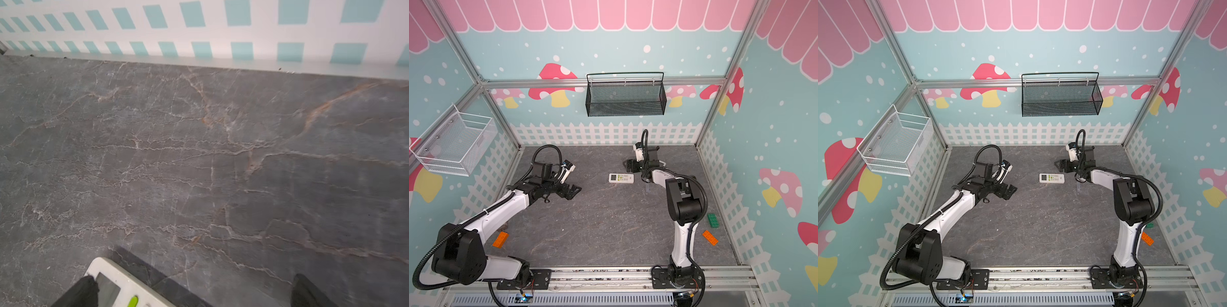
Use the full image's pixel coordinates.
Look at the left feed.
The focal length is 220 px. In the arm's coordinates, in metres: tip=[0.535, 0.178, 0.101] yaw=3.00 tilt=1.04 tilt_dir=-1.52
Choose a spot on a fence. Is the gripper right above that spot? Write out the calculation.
Fence: at (225, 9)
Going straight down, the gripper lands at: (228, 298)
Gap right in the picture ~ 0.030 m
Gap up in the picture ~ 0.274 m
Picture right, in the arm's axes = (cos(yaw), sin(yaw)) = (cos(3.00), sin(3.00)) = (-0.990, 0.141)
Picture up, in the arm's axes = (-sin(yaw), cos(yaw)) = (-0.141, -0.990)
Move = gap right * picture right + gap up * picture up = 0.030 * (-0.990, 0.141) + 0.274 * (-0.141, -0.990) = (-0.068, -0.267) m
Goal = tip + move = (0.535, 0.178) + (-0.068, -0.267) = (0.467, -0.089) m
Distance to move = sqrt((-0.068)**2 + (-0.267)**2) = 0.276 m
Lined up (within 0.02 m)? 0.276 >= 0.02, so no
